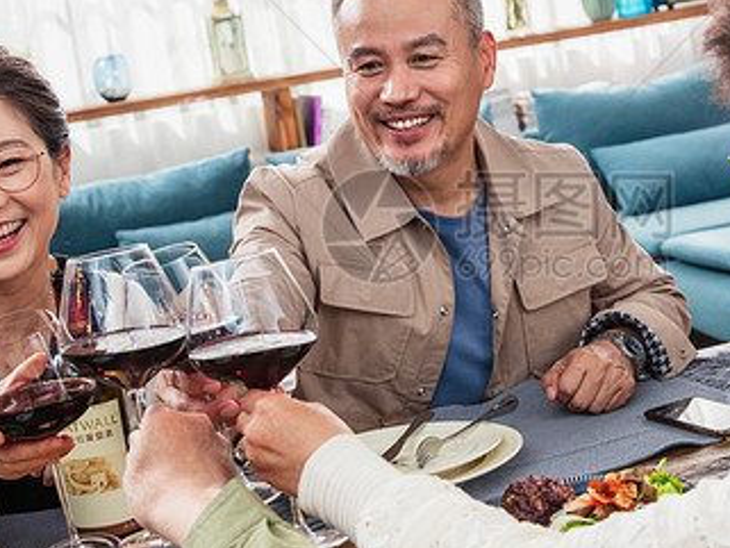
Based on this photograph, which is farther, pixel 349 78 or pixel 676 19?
pixel 676 19

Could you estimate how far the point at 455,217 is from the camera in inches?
99.3

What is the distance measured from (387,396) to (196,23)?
364cm

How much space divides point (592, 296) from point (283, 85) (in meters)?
3.37

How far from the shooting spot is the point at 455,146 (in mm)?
2466

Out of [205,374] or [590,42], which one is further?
[590,42]

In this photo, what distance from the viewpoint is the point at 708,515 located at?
1.03 m

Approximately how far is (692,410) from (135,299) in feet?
2.46

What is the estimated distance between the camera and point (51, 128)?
226 cm

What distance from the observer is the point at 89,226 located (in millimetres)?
4951

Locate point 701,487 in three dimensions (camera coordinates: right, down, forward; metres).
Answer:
(0.24, 0.15, 1.07)

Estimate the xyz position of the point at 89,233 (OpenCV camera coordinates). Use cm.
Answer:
(-88, -13, 494)

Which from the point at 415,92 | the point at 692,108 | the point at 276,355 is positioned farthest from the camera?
the point at 692,108

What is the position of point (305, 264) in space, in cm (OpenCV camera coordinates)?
(-9, -2, 245)

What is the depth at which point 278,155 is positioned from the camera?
5327mm

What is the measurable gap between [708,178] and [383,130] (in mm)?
3235

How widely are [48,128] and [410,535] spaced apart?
1233mm

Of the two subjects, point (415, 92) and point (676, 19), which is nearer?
point (415, 92)

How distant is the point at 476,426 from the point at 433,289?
24.2 inches

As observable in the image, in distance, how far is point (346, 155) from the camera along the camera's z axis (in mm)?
2500

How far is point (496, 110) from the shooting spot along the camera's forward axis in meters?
5.89

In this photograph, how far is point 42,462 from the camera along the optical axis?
1608mm

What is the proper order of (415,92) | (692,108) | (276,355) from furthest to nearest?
(692,108) → (415,92) → (276,355)
